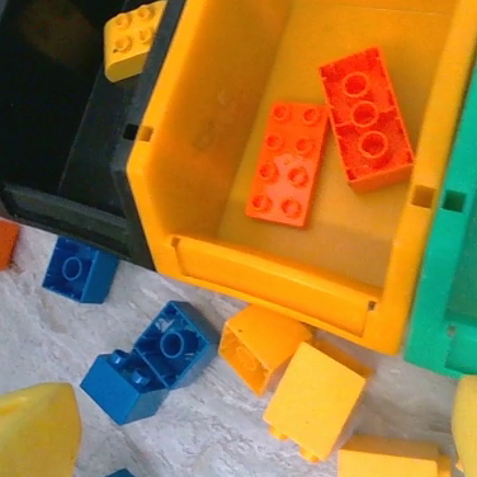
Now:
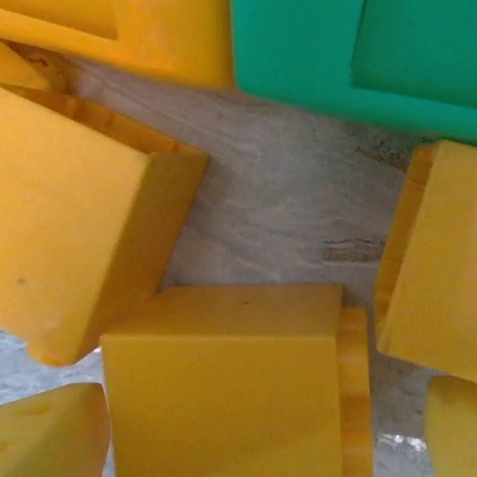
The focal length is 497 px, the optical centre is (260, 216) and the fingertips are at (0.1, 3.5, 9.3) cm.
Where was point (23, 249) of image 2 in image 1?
[310, 408]
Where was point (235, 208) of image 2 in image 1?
[386, 400]
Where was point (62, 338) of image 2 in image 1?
[322, 448]
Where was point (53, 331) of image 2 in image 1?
[319, 445]
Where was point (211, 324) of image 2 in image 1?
[383, 451]
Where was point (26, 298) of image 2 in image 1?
[308, 429]
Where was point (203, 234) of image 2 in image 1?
[370, 410]
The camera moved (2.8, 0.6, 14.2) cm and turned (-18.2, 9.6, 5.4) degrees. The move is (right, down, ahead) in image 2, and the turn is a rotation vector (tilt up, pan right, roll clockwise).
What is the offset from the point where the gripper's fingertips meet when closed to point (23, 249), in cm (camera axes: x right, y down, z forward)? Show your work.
Match in image 1: (310, 408)
Lens distortion: small
Corrected for the turn = (310, 408) rotated by (18.2, -9.6, -5.4) degrees = (235, 240)
Disparity in x = 235 − 23 = 212 px
Pixels from centre = 235 − 260 = -25 px
Depth = (focal length × move right − pixels from centre × move ahead) / disparity = (497 × 2.8 − (-25) × 14.2) / 212 = (1391.6 − (-355)) / 212 = 1746.6 / 212 = 8.2 cm
Right of the camera = (x − centre x) × depth / focal length = (23 − 260) × 8.2 / 497 = -3.9 cm
Down from the camera = (y − centre y) × depth / focal length = (249 − 216) × 8.2 / 497 = 0.5 cm
Offset = (right, down, depth) − fingertips = (-3.9, 0.5, 8.2) − (0.1, 3.5, 9.3) = (-4.0, -3.0, -1.1) cm
Between the fingers? no
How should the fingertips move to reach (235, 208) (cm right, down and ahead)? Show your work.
Match in image 1: (386, 400)
Lens distortion: small
Corrected for the turn = (386, 400) rotated by (18.2, -9.6, -5.4) degrees = (303, 224)
Disparity in x = 303 − 235 = 68 px
Pixels from centre = 303 − 260 = 43 px
Depth = (focal length × move right − pixels from centre × move ahead) / disparity = (497 × 2.8 − 43 × 14.2) / 68 = (1391.6 − 610.6) / 68 = 781 / 68 = 11.5 cm
Right of the camera = (x − centre x) × depth / focal length = (235 − 260) × 11.5 / 497 = -0.6 cm
Down from the camera = (y − centre y) × depth / focal length = (208 − 216) × 11.5 / 497 = -0.2 cm
Offset = (right, down, depth) − fingertips = (-0.6, -0.2, 11.5) − (0.1, 3.5, 9.3) = (-0.7, -3.7, 2.2) cm
Between the fingers? no
